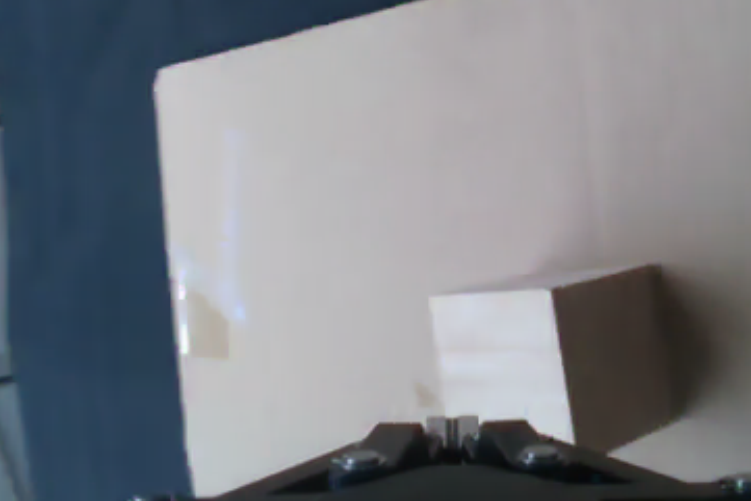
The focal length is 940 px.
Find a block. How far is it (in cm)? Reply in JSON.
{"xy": [552, 348], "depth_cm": 30.3}
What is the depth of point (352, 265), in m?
0.444
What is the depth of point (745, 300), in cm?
32.6
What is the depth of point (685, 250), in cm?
33.8
